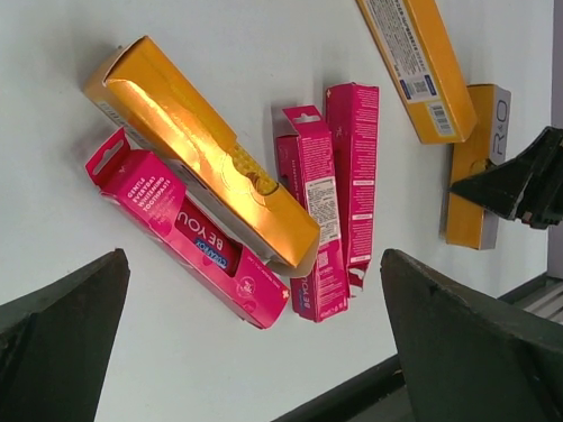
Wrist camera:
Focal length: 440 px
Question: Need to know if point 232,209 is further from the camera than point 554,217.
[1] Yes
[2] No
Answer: 2

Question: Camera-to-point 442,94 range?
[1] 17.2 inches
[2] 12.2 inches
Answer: 1

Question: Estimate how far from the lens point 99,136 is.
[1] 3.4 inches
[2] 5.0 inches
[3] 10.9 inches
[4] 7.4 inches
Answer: 3

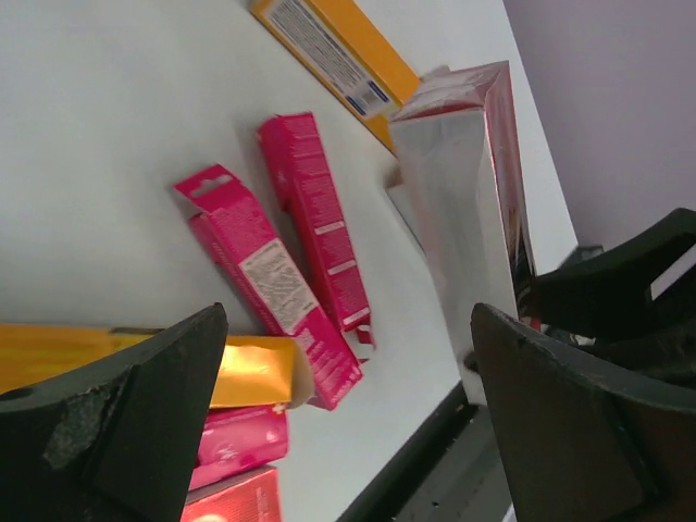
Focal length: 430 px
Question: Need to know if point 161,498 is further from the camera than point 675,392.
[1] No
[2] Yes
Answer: 2

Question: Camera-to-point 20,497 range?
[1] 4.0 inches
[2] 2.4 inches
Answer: 2

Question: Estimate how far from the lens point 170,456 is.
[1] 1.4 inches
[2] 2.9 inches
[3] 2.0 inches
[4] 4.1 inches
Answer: 4

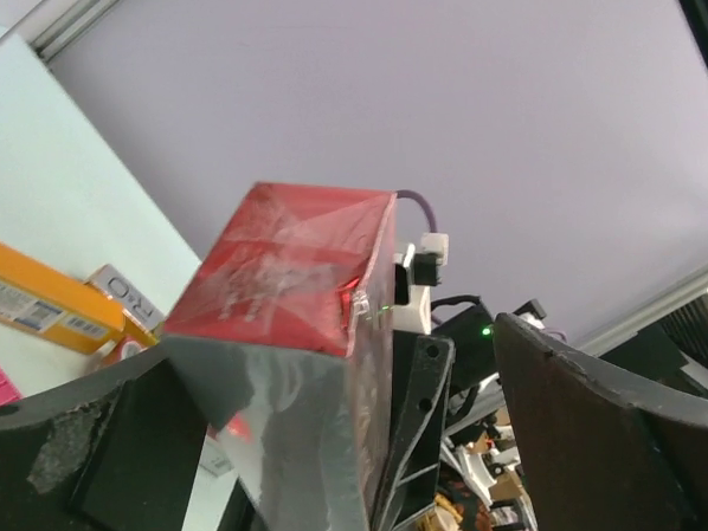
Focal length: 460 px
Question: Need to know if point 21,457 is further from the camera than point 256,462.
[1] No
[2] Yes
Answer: 1

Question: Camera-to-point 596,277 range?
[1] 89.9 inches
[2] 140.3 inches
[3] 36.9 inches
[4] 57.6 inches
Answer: 3

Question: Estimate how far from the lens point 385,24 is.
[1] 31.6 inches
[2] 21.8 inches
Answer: 1

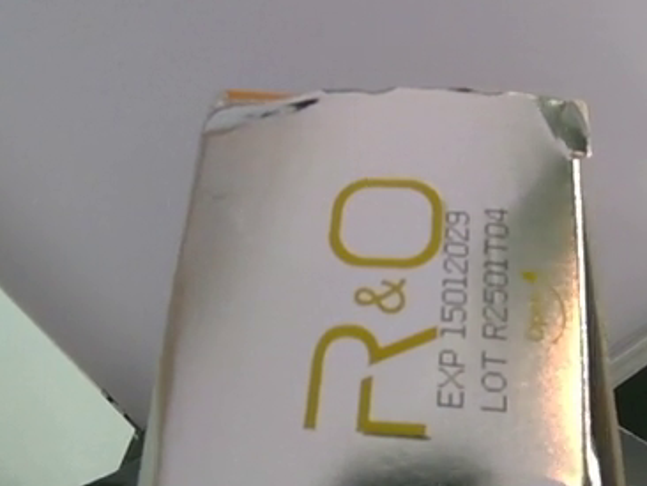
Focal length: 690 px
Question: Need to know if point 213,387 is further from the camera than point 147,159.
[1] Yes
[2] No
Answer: 2

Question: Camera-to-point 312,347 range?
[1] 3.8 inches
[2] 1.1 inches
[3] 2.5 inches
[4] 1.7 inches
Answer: 3

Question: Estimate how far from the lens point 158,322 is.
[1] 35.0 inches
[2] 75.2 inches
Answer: 1

